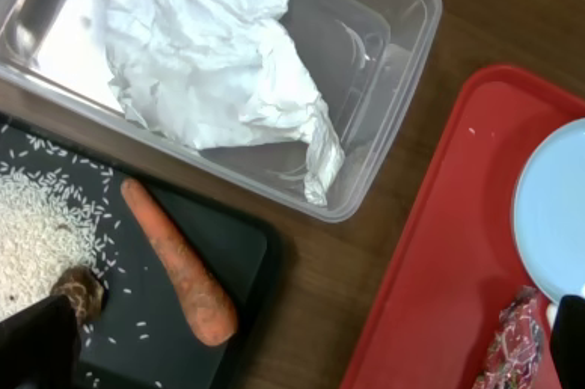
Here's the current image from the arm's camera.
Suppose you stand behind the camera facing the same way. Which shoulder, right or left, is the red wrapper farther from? Left.
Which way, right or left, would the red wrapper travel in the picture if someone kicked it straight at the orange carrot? Left.
